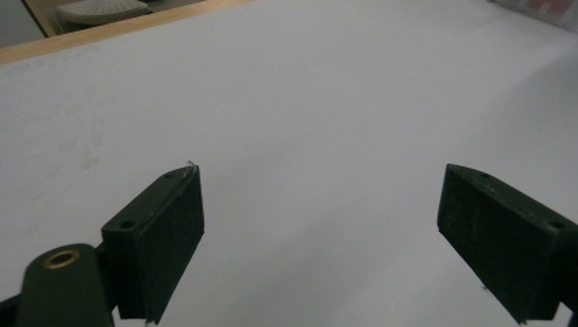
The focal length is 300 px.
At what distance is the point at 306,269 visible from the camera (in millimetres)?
160

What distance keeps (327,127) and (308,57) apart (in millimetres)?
104

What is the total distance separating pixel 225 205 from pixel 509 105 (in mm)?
249

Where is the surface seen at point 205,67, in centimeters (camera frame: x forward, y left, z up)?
(28.8, 8.2, 9.4)

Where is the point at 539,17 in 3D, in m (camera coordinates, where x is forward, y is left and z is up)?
(0.359, -0.305, 0.179)

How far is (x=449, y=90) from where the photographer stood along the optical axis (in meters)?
0.265

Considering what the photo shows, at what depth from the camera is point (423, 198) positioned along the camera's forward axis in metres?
0.190

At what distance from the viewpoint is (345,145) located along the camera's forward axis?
220 mm

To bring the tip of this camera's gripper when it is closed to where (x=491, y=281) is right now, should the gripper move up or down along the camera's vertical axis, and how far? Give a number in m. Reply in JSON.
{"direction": "down", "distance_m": 0.024}

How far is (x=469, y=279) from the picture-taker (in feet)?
0.511

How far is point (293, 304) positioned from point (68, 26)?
6.490ft

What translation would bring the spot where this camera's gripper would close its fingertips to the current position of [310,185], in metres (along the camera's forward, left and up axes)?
(0.082, -0.004, -0.007)

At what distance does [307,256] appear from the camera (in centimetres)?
16.4

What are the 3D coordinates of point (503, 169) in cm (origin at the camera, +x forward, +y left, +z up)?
(20.6, -15.0, -0.4)

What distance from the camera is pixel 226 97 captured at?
10.10 inches

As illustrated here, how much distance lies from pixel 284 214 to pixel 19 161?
0.193 metres

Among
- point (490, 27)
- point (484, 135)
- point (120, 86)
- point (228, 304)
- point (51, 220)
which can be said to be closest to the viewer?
point (228, 304)

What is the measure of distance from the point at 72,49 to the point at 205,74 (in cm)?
15.4

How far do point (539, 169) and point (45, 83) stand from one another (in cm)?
41.1

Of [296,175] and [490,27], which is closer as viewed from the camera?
[296,175]

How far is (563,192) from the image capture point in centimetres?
19.3

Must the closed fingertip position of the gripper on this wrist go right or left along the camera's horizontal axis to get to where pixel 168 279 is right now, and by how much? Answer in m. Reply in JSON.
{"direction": "left", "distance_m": 0.041}

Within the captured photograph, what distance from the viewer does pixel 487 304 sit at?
0.148 meters

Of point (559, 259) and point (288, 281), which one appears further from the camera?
point (288, 281)

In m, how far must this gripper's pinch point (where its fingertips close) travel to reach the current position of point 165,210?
0.056

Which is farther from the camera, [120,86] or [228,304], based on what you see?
[120,86]

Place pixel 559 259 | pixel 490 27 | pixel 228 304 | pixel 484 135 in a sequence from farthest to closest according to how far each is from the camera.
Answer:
pixel 490 27 > pixel 484 135 > pixel 228 304 > pixel 559 259
